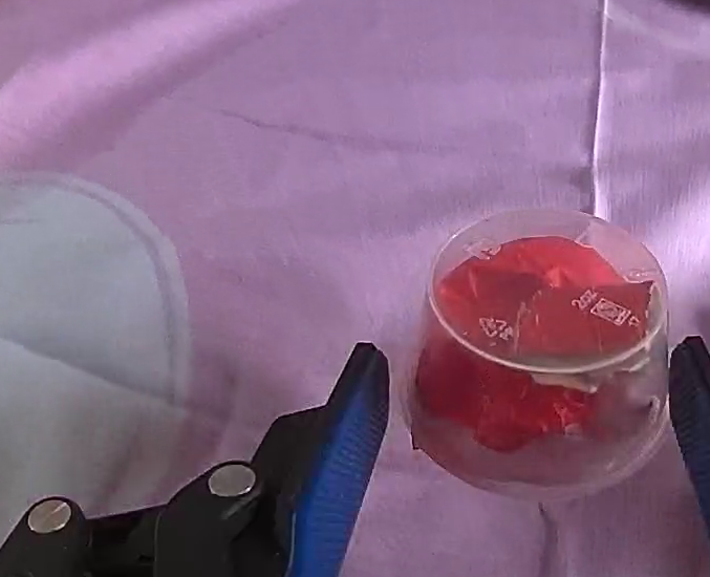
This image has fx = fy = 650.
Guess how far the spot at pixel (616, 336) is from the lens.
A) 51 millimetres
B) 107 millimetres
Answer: B
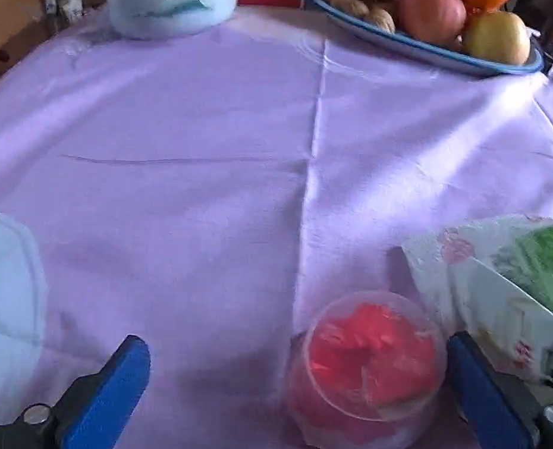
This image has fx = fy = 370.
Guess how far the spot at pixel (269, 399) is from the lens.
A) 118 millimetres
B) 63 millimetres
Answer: A
